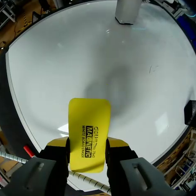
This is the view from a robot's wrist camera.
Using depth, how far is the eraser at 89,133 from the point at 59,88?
Approximately 4.6 in.
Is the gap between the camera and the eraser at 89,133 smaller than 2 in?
No.
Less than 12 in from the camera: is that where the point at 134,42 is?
Yes.
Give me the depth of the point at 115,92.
Approximately 6.9 in.
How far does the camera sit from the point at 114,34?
Approximately 6.9 in.
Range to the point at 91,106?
Approximately 3.9 in.
